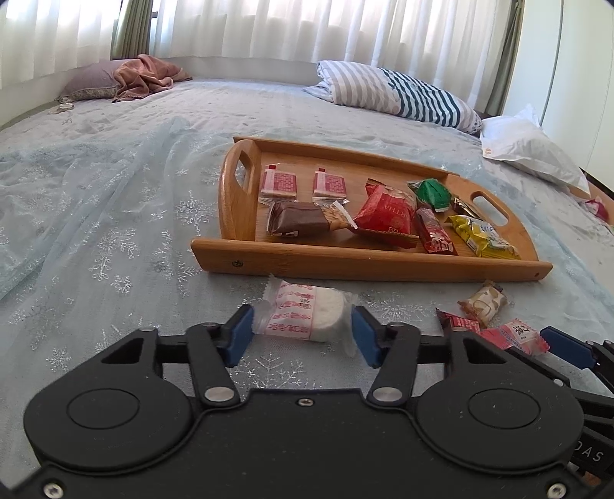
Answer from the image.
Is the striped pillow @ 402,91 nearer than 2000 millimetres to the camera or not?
Yes

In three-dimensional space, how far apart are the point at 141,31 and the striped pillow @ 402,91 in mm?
1405

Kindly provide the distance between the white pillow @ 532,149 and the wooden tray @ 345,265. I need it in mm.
1077

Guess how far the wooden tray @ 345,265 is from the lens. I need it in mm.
200

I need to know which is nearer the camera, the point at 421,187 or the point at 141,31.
point at 421,187

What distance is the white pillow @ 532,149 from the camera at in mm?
785

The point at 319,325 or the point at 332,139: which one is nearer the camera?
point at 319,325

